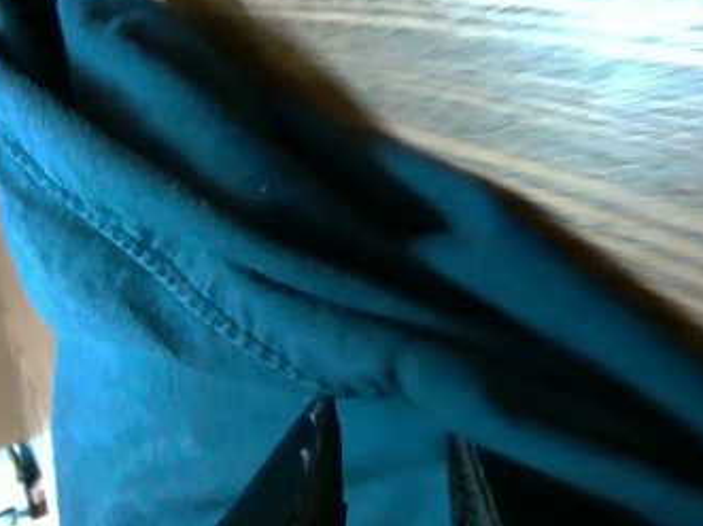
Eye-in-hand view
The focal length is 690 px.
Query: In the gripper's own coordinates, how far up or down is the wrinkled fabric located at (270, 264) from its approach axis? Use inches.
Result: Shift 0.8 in up.
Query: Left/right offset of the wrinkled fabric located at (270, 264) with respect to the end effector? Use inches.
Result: Something like 0.8 in left.
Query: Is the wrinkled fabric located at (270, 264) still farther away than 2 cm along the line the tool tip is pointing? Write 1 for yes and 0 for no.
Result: 0
